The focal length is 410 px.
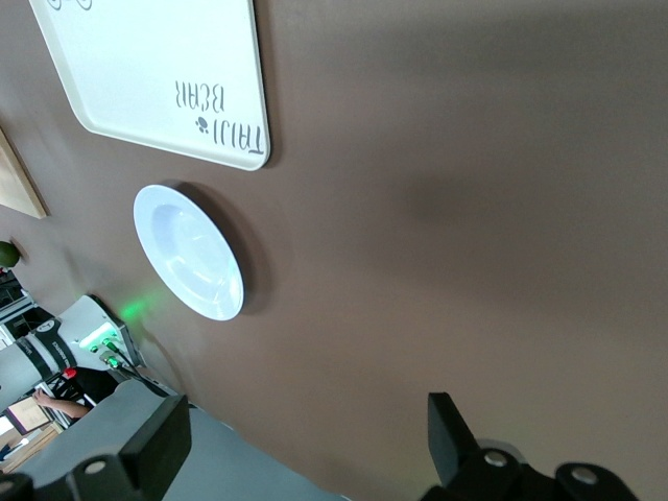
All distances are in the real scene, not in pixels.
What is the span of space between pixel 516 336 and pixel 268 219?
0.297 m

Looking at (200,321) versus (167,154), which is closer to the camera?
(167,154)

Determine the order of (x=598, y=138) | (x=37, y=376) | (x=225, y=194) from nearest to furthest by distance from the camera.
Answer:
1. (x=598, y=138)
2. (x=225, y=194)
3. (x=37, y=376)

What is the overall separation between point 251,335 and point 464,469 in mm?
581

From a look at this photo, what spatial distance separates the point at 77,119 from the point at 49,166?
21.8 centimetres

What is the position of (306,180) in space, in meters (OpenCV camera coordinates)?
(-0.031, -0.075, 0.421)

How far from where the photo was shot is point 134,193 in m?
0.639

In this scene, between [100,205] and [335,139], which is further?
[100,205]

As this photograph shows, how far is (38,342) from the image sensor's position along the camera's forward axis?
0.901m

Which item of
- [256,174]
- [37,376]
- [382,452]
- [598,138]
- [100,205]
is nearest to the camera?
[598,138]

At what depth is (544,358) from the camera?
36.4 cm

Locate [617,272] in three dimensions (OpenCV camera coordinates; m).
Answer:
(0.206, 0.015, 0.294)

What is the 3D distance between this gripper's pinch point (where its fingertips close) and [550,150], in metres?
0.237

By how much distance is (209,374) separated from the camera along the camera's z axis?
838 millimetres

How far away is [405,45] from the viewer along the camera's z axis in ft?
0.983

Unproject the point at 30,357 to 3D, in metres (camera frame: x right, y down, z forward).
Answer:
(-0.676, 0.233, 0.884)

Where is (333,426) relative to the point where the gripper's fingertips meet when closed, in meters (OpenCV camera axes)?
(0.006, 0.220, 0.482)

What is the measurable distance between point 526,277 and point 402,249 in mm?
114

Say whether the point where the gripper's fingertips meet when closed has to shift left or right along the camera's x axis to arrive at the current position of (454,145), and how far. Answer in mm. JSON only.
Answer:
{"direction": "right", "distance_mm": 103}

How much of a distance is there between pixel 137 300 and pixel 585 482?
2.984 feet

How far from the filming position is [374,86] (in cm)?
32.9

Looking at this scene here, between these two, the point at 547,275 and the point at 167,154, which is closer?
the point at 547,275

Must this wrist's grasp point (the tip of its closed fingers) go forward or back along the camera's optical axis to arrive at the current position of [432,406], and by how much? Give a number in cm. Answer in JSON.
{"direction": "back", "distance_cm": 2.3}

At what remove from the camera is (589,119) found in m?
0.258

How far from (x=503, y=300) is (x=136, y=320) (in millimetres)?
850

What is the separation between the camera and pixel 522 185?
302mm

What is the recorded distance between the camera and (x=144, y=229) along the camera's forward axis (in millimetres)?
606
